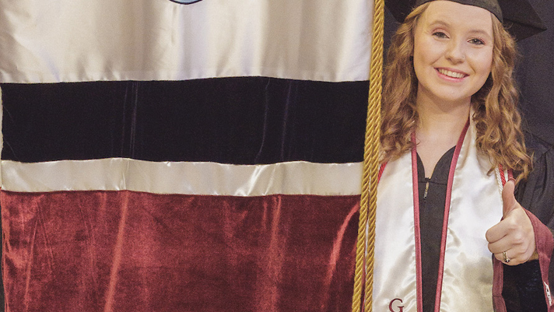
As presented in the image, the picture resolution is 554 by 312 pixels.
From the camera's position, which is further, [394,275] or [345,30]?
[394,275]

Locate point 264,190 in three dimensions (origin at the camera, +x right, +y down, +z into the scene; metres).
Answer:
(-0.02, 0.06, 1.40)

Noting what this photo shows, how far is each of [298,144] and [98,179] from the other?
403 millimetres

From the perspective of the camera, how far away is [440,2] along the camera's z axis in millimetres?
1643

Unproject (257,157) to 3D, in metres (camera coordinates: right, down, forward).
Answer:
(-0.04, 0.00, 1.41)

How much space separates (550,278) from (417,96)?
20.1 inches

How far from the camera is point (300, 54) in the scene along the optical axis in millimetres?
1377

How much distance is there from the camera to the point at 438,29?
1644 millimetres

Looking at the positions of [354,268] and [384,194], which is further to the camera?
[384,194]

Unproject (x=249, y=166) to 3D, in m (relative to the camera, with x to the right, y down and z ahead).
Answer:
(-0.05, 0.02, 1.41)

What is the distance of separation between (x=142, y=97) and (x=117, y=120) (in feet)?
0.23

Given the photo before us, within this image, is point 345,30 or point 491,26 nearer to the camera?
point 345,30

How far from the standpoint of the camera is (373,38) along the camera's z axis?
1.31 meters

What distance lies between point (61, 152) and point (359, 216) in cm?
60

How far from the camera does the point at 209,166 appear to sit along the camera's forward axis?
143cm

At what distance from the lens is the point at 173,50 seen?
4.80ft

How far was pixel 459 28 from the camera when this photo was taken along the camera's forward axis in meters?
1.61

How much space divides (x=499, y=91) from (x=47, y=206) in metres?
0.99

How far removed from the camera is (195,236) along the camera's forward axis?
144 centimetres

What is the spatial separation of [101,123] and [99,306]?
35cm

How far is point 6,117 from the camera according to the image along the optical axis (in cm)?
154
